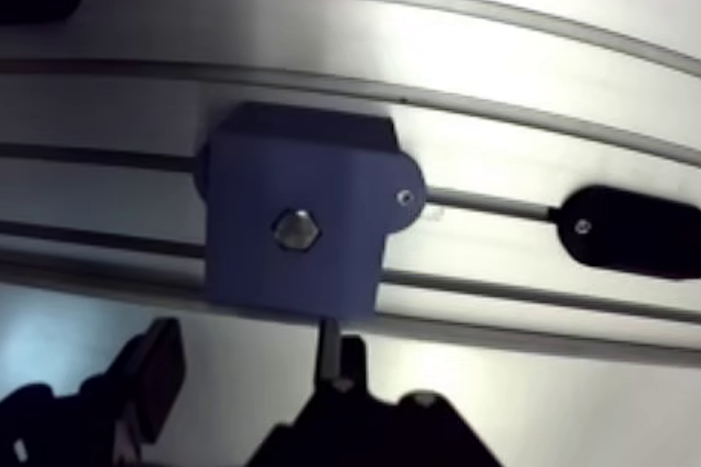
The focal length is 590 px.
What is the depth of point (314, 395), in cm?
12.6
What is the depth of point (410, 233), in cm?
31.2
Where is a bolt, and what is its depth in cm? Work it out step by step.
Position in the image: (297, 231)
Edges: (280, 215), (311, 245)
Apparent size = √((311 - 280)² + (245 - 215)²) = 43 px
Actual size ≈ 1.7 cm
Distance = focal length · actual size / apparent size = 590 · 1.7 / 43 = 23.3 cm
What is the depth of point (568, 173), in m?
0.293
